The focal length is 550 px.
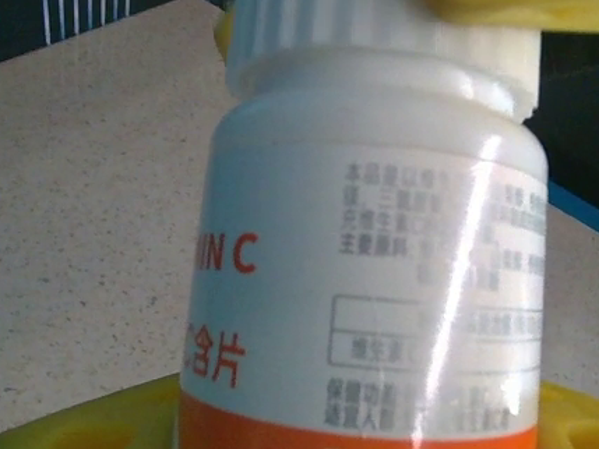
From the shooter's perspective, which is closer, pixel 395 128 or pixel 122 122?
pixel 395 128

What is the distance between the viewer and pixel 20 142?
470mm

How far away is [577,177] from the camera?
25.63 inches

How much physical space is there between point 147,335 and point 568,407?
346 mm

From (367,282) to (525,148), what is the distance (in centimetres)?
2.5

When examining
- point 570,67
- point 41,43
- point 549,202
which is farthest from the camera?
point 549,202

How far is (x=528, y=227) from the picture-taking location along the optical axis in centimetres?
5.9

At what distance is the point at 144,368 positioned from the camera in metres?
0.369

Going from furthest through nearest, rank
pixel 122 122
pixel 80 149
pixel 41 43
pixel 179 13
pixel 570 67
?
pixel 179 13
pixel 41 43
pixel 122 122
pixel 80 149
pixel 570 67

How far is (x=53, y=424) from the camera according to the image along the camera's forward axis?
0.074 m

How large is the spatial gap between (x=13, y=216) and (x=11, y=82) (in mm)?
167

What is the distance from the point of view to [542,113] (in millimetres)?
631

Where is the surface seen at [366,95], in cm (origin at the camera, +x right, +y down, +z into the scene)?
(0.7, -1.3, 5.4)

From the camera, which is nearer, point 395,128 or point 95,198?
point 395,128

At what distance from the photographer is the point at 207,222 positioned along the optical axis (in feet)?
0.205

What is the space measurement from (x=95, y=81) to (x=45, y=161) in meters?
0.123

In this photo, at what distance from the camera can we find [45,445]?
0.069 metres

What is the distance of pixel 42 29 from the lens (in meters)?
0.551

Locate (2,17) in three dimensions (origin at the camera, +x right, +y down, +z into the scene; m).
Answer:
(-0.271, -0.190, 0.504)

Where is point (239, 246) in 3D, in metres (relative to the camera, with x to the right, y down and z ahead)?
(-0.006, 0.002, 0.057)

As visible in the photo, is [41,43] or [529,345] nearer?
[529,345]

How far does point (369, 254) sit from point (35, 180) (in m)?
0.455

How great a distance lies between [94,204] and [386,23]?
0.431 m
